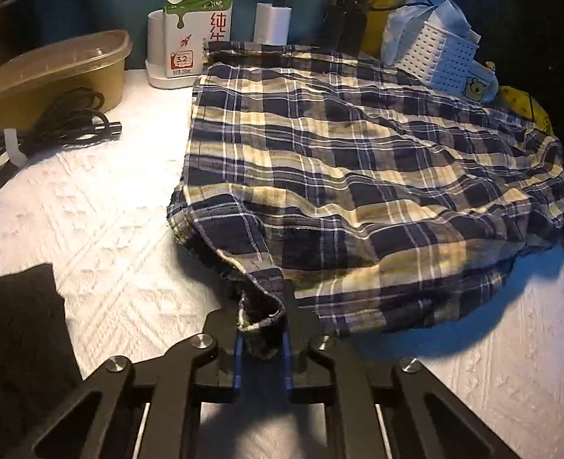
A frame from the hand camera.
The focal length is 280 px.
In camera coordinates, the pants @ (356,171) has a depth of 0.182 metres.
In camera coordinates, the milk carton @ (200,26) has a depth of 0.205 metres.
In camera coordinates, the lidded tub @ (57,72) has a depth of 0.141 metres.
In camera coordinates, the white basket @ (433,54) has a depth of 0.256 metres.
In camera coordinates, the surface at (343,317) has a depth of 0.109 metres.
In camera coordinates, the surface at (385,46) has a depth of 0.312 metres.
